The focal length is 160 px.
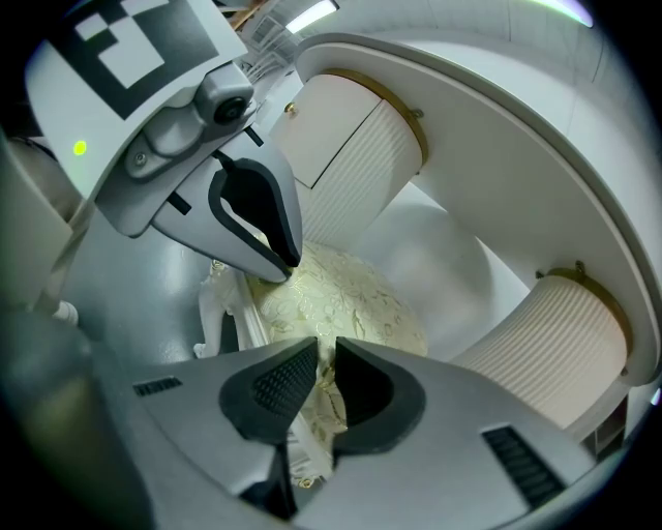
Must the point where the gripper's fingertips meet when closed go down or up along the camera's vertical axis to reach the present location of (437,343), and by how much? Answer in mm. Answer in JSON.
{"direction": "down", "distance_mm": 279}

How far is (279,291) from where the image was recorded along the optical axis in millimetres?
134

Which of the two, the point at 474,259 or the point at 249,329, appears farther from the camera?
the point at 474,259

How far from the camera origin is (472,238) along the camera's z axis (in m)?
0.48

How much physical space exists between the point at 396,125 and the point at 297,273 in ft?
1.10

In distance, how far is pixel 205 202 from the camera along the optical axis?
2.86 inches

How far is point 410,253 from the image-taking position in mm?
626

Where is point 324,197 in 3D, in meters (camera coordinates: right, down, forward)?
(-0.012, -0.134, 0.309)

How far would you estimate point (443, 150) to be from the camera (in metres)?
0.26

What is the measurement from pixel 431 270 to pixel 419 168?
0.40 metres

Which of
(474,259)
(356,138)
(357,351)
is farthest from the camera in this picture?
(474,259)

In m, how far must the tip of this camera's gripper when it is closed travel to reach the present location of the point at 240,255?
0.08

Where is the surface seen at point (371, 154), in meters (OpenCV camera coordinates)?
(0.082, -0.213, 0.269)

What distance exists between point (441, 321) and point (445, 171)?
1.763 ft

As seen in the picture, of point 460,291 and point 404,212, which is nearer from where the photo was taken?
point 460,291

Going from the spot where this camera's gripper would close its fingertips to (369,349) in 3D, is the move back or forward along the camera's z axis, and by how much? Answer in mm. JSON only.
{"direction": "back", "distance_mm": 18}

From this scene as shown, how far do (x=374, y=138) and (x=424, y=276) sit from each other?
1.775ft

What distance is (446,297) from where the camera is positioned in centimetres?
52.5

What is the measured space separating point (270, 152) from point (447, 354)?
2.610 feet

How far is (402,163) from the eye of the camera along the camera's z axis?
297 millimetres

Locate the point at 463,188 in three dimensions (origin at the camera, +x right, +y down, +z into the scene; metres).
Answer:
(0.368, -0.201, 0.329)

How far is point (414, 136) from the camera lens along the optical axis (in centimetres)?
25.4

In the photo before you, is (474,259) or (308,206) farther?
(474,259)

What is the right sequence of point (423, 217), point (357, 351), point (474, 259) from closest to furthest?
point (357, 351)
point (474, 259)
point (423, 217)

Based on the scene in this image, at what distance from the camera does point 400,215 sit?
25.96 inches

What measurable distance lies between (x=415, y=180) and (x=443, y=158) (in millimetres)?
293

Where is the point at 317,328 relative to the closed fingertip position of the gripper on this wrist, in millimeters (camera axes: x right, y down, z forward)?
(-4, 3, 18)
